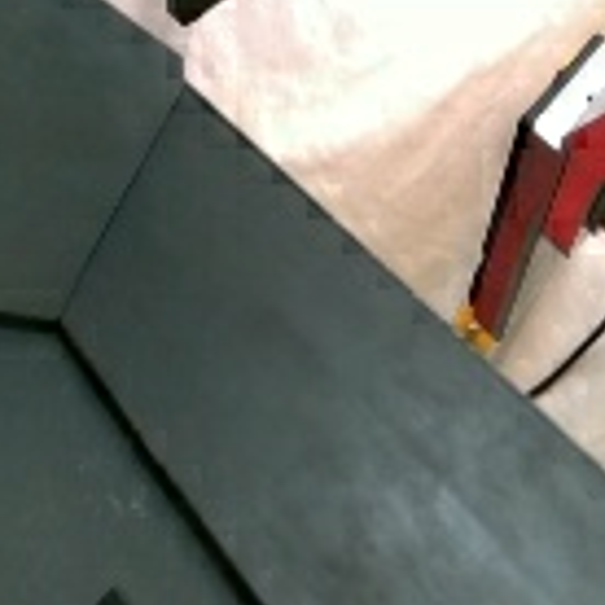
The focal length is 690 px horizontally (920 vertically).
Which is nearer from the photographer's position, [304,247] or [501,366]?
[304,247]

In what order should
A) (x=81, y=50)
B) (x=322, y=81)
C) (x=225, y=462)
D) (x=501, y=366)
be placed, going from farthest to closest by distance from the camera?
1. (x=322, y=81)
2. (x=501, y=366)
3. (x=81, y=50)
4. (x=225, y=462)

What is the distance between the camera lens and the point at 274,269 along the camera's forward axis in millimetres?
508

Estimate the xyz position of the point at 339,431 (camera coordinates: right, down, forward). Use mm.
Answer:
(24, 61, 439)

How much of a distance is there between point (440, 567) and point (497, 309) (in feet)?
0.964

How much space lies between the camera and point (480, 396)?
1.497 ft

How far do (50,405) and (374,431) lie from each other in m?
0.201

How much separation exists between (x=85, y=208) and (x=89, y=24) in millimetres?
114

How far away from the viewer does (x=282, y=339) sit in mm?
474

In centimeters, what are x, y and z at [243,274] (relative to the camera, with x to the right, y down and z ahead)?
(-4.3, -1.6, 50.4)

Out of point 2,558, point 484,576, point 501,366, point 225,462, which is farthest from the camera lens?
point 501,366

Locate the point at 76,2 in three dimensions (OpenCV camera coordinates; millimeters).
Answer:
(-175, -175, 521)

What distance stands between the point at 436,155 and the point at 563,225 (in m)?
0.491

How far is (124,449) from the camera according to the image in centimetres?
43.2

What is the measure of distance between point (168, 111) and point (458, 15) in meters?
0.261

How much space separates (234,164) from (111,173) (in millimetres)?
99

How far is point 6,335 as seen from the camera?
1.450 feet

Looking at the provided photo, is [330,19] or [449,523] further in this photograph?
[330,19]

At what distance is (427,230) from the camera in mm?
593

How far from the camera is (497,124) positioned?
1.851 feet

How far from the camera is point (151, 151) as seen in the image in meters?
0.575

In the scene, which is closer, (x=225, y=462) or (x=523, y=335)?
(x=225, y=462)

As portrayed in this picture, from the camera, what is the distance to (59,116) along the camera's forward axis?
493mm
